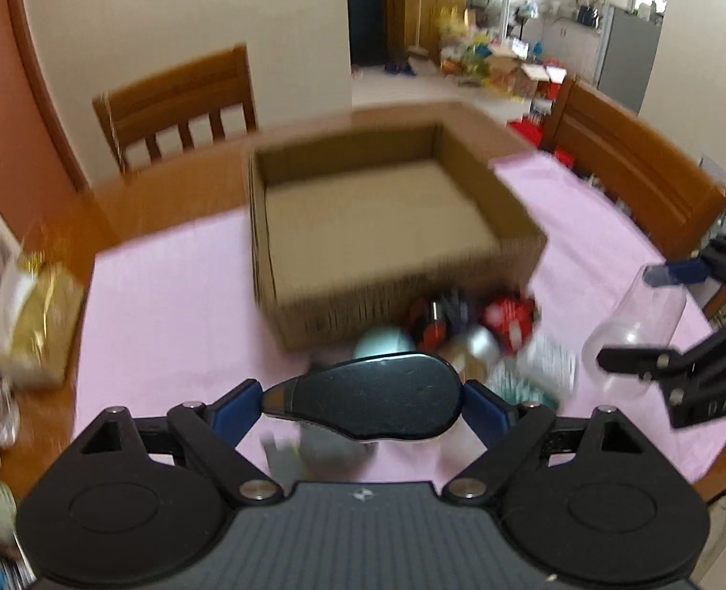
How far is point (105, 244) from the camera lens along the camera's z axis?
0.412 meters

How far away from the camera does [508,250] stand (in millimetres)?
273

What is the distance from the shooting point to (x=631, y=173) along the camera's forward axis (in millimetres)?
454

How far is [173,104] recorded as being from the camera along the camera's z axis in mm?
650

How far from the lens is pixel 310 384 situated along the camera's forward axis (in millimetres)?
132

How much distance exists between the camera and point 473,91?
2.667 m

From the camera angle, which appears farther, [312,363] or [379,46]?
[379,46]

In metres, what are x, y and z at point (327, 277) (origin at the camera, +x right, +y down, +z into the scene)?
(-0.033, -0.017, 0.338)

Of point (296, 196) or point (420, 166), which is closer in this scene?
point (296, 196)

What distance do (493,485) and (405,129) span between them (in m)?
0.445

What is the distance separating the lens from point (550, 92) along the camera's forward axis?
8.450 feet

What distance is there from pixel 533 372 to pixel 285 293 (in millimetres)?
226

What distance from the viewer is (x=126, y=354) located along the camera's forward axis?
304mm

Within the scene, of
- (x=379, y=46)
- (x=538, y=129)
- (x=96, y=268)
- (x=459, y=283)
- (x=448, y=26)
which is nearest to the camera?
(x=459, y=283)

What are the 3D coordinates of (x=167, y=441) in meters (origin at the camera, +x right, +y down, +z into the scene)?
(-0.055, 0.041, 0.082)

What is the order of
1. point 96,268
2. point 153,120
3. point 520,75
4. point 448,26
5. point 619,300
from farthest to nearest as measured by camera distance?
1. point 448,26
2. point 520,75
3. point 153,120
4. point 96,268
5. point 619,300

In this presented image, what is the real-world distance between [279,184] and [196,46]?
172.3 centimetres

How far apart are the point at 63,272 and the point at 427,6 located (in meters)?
3.837

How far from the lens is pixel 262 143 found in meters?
0.547

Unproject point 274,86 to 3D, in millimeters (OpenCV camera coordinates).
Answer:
(-517, -1222, 1782)

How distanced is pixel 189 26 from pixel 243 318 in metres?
1.895

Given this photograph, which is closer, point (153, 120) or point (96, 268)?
point (96, 268)

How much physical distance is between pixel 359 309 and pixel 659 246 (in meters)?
0.511
